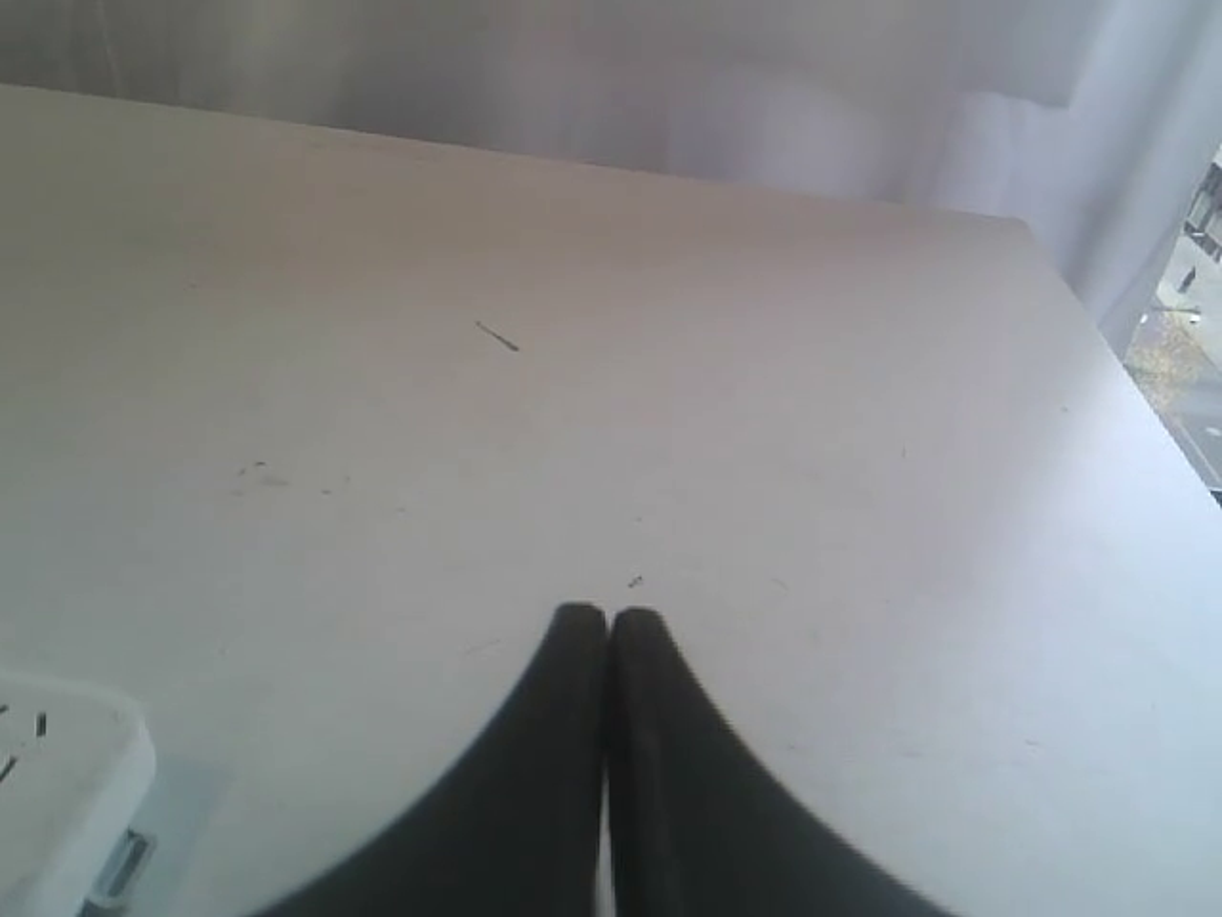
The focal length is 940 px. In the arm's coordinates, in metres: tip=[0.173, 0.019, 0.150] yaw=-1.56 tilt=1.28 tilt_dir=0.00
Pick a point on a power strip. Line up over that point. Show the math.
Power strip: at (60, 803)
Where the gripper would land: below the image
Error right in the image ≈ -0.126 m
Error up in the image ≈ 0.053 m
Image right, in the arm's axes = (cos(yaw), sin(yaw)) = (cos(-1.56), sin(-1.56)) = (0.011, -1.000)
Image up, in the arm's axes = (-sin(yaw), cos(yaw)) = (1.000, 0.011)
Move = error right × image right + error up × image up = -0.126 × (0.011, -1.000) + 0.053 × (1.000, 0.011) = (0.052, 0.127) m
Target = tip + move = (0.173, 0.019) + (0.052, 0.127) = (0.225, 0.146) m
Distance to move = √(0.052² + 0.127²) = 0.137 m
Lined up before the move (within 0.02 m)? 0.137 ≥ 0.02, so no
